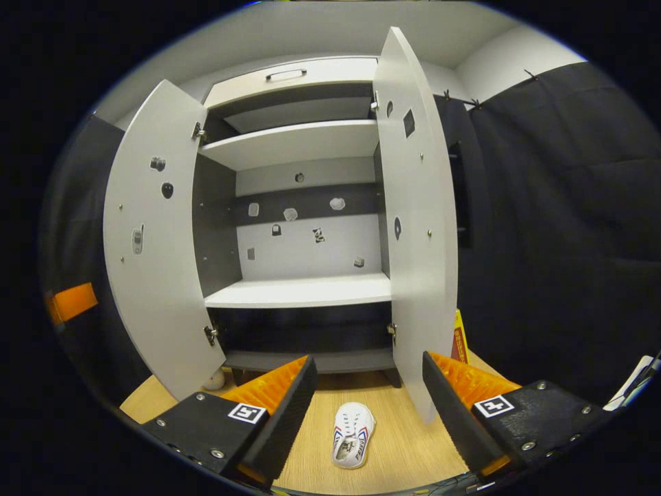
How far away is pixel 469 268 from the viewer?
96.3 centimetres

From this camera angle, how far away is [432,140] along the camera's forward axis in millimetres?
179

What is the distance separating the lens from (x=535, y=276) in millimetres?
650

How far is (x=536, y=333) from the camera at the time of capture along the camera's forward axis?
60.1 cm

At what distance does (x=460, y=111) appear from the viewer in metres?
0.864

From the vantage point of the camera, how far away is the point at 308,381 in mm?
117

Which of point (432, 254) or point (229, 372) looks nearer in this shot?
point (432, 254)

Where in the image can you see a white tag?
(493, 406)

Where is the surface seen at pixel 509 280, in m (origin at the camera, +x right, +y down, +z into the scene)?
(0.843, 0.172, 0.780)

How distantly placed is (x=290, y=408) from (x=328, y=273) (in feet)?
2.205

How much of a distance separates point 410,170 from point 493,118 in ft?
3.754

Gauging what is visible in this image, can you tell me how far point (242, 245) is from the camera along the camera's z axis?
2.490 ft

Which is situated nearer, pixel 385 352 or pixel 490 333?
pixel 385 352

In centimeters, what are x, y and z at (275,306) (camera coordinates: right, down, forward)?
(-12.9, 14.9, 47.3)

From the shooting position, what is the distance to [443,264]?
192 mm

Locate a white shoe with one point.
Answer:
(352, 444)

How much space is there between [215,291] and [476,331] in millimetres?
1227

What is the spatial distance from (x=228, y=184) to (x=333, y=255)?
47.2 centimetres

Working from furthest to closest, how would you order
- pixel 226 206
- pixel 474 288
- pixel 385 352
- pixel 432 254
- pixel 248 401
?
pixel 474 288, pixel 226 206, pixel 385 352, pixel 432 254, pixel 248 401
